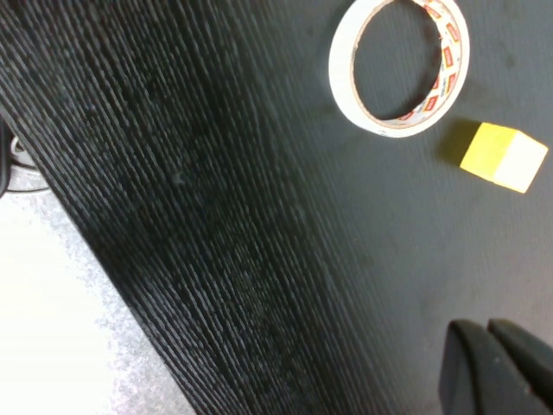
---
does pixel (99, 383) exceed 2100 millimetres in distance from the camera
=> Nope.
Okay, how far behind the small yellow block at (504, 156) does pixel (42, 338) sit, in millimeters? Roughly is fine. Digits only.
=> 644
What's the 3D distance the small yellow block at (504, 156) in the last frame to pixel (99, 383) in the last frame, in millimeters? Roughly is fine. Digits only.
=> 978
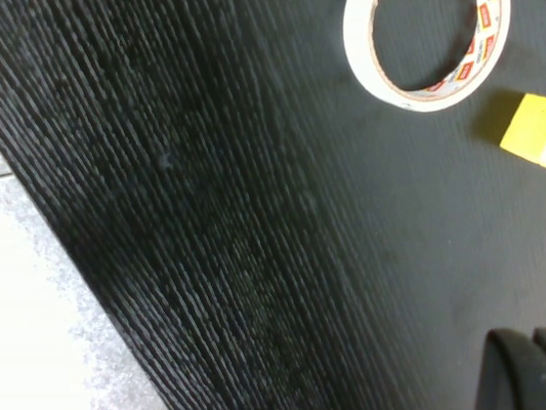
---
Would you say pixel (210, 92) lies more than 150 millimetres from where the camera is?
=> Yep.
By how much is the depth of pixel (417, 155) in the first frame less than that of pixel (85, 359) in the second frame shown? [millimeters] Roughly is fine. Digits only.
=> 677
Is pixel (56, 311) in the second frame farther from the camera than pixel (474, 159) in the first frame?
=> Yep.
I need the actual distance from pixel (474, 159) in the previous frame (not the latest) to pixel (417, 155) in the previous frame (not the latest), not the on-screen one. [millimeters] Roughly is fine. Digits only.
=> 47
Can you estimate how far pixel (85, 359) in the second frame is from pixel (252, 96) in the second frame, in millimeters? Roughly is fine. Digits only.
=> 869
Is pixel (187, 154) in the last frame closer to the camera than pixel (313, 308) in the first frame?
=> Yep.
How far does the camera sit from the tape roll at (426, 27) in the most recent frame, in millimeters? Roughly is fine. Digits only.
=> 377
